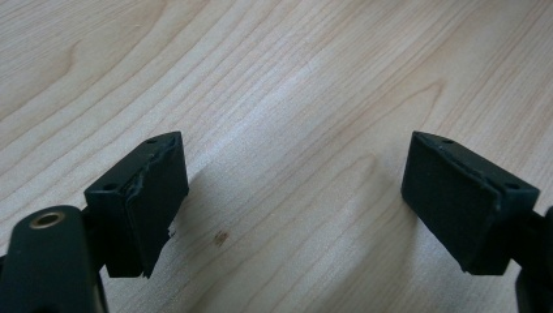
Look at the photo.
Input: So how far away from us is the point at (138, 180) in this picture? No need to be exact. Use a full sentence.
Output: The picture puts the point at (138, 180) at a depth of 6 centimetres.
Input: Is the point at (342, 51) further away from the camera than the point at (333, 204)? Write 1 for yes and 0 for no.
Output: 1
Input: How far does the point at (24, 94) lie from the point of view of this shot? No need to be exact. Use a full sentence.
Output: From the viewpoint of this photo, the point at (24, 94) is 12 centimetres away.
Input: What's the camera's distance to the point at (431, 159)? No need to be exact. Use a full sentence.
Output: From the viewpoint of this photo, the point at (431, 159) is 8 centimetres away.
Input: I want to know how far the point at (69, 138) is from the camera. No need to be exact. Tell me briefly.
Output: The depth of the point at (69, 138) is 11 centimetres.
Input: Quick one: depth of the point at (351, 288)? No need to be exact. Tell me briefly.
Output: The point at (351, 288) is at a depth of 9 centimetres.
Input: Let me check the distance from the point at (138, 180) to the point at (69, 138). No need to be exact. Reply in plain English.
Output: Straight-line distance, the point at (138, 180) to the point at (69, 138): 7 centimetres.
